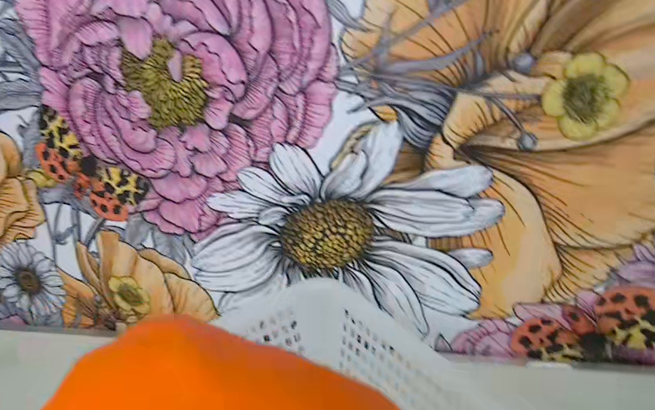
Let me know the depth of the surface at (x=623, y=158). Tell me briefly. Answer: 19.1 inches or so.
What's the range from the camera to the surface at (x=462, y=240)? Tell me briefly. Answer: Approximately 21.3 inches.
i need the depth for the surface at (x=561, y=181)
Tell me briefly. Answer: Roughly 19.7 inches from the viewpoint.
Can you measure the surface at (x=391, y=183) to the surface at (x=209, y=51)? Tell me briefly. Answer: Estimated: 8.5 inches.
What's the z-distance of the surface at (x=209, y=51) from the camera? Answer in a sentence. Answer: I'd say 19.5 inches.
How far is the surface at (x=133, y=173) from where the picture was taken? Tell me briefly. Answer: About 22.5 inches from the camera.
